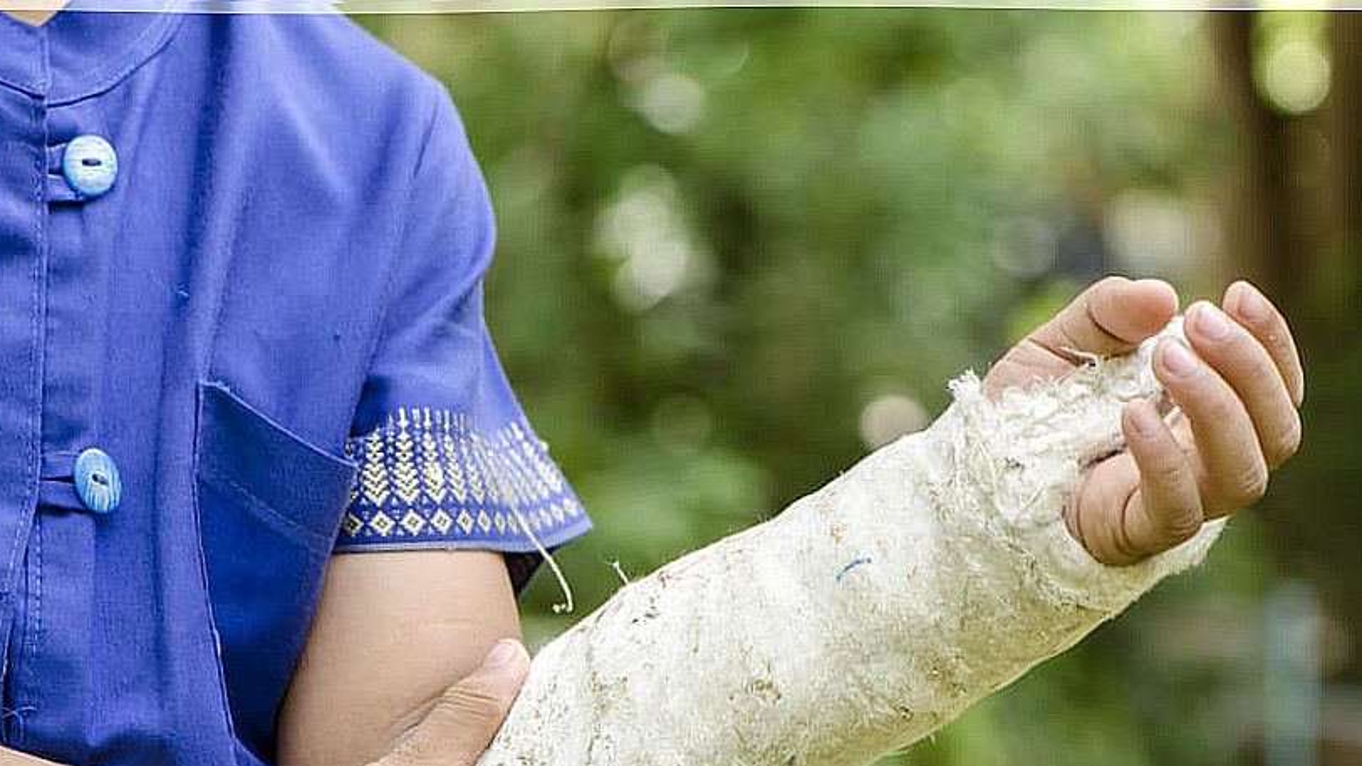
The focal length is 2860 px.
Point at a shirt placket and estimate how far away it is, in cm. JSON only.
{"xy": [72, 443], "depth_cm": 83.7}
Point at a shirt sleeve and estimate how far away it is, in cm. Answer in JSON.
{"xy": [448, 391], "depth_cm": 89.7}
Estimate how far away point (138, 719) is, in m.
0.829
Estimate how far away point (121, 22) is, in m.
0.874
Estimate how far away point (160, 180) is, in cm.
87.1
